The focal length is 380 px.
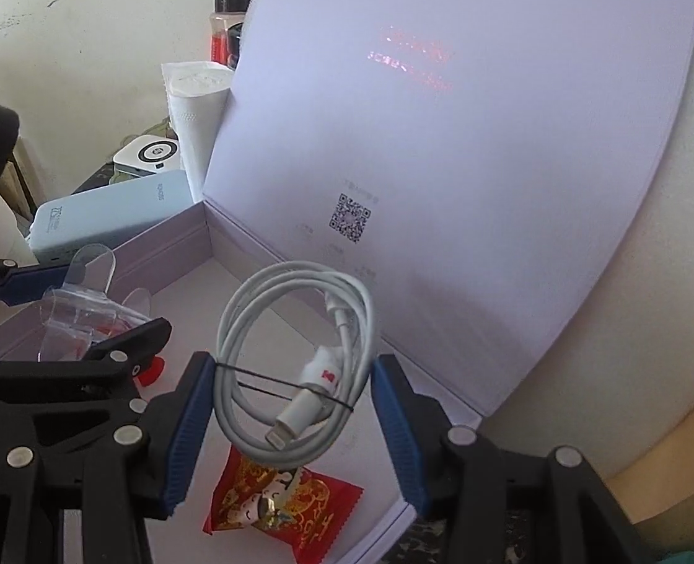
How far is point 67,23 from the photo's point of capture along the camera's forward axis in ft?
1.112

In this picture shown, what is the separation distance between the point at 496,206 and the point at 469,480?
110 millimetres

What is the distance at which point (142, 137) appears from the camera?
14.14 inches

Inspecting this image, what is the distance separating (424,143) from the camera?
15.5cm

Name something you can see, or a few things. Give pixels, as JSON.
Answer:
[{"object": "coiled cable", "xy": [295, 365]}]

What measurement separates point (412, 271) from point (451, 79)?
0.087 m

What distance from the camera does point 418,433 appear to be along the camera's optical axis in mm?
85

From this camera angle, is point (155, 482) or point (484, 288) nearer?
point (155, 482)

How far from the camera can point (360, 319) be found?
0.133 metres

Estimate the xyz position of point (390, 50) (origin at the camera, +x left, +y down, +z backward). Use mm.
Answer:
(-23, -104, -150)

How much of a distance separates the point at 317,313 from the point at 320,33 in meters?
0.156

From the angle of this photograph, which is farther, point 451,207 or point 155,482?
point 451,207

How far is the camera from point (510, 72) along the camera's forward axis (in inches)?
4.96

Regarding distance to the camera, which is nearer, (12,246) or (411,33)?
(411,33)

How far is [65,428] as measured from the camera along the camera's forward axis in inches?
3.23

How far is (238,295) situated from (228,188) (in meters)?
0.122

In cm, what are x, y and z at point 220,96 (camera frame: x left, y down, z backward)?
(7.6, -11.5, -20.7)

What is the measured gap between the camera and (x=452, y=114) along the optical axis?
14.4cm
